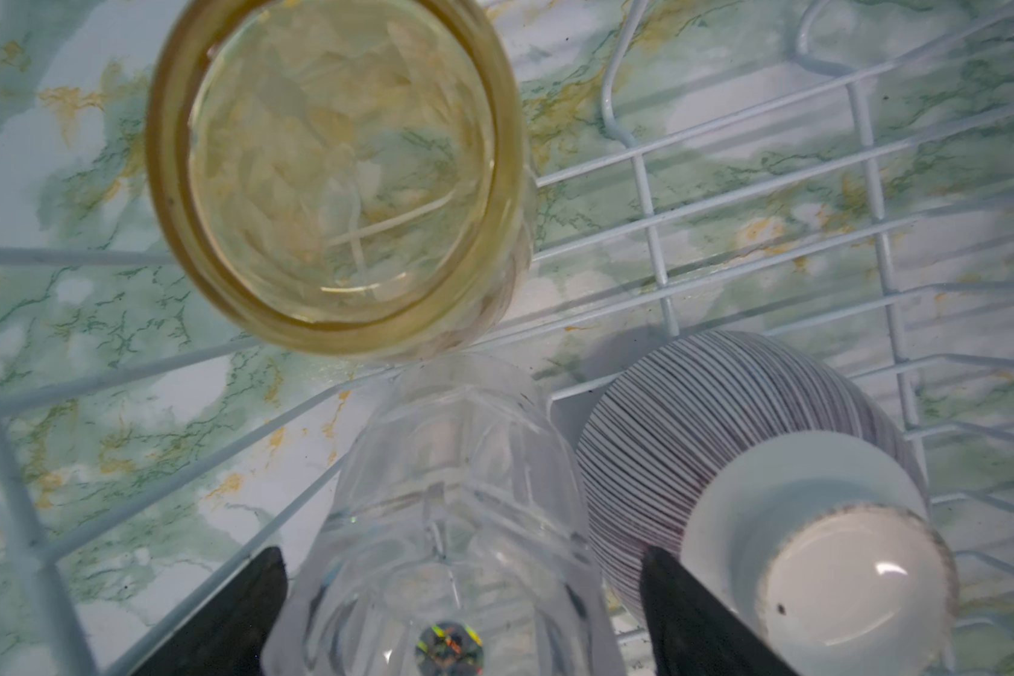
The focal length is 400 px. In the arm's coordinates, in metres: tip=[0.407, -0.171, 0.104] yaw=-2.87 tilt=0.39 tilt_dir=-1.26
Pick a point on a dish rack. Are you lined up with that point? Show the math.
Dish rack: at (47, 551)
Where the gripper would land: (457, 569)
Offset right in the image ≈ -0.201 m
Offset up in the image ≈ -0.054 m, after correcting for the viewing angle (in raw pixels, the point is above the landing spot)
Image right, in the arm's axes = (cos(yaw), sin(yaw)) = (cos(-2.87), sin(-2.87)) = (-0.963, -0.268)
Image up, in the arm's axes = (-sin(yaw), cos(yaw)) = (0.268, -0.963)
Move = offset right * image right + offset up * image up = -0.201 * (-0.963, -0.268) + (-0.054) * (0.268, -0.963) = (0.179, 0.106) m
Target = tip + move = (0.407, -0.171) + (0.179, 0.106) = (0.586, -0.065) m
Distance to move = sqrt(0.179^2 + 0.106^2) = 0.208 m
Lined up (within 0.02 m)? 0.208 >= 0.02, so no
